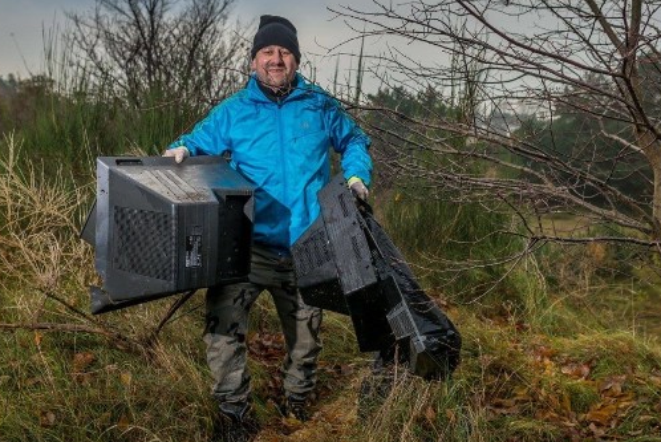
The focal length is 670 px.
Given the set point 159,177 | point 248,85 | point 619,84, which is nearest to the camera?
point 619,84

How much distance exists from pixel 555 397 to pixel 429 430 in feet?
3.59

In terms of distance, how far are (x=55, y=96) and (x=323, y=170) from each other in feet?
15.7

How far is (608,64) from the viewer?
245 cm

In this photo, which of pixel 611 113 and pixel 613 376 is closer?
pixel 611 113

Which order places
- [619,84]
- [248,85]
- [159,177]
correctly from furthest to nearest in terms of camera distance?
[248,85] → [159,177] → [619,84]

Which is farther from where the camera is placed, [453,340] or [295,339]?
[295,339]

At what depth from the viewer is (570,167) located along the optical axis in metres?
2.97

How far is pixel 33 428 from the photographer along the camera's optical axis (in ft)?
9.71

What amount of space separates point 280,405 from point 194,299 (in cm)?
134

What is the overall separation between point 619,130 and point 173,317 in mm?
2910

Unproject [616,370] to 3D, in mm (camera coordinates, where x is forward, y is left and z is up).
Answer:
(4048, -1689, -884)

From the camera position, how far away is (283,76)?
330 cm

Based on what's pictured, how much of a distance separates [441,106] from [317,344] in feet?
5.49

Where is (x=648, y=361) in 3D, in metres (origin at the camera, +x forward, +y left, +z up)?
(4.14, -1.92, -0.85)

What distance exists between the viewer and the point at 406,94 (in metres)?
3.20

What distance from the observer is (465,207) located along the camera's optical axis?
5.68 metres

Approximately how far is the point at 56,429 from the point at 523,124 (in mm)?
2521

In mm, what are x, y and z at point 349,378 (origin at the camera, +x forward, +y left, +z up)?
(4139, -115, -963)

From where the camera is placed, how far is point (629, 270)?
7103 millimetres

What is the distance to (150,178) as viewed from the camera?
9.20 feet

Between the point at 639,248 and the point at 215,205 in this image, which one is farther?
the point at 639,248

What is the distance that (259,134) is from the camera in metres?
3.26
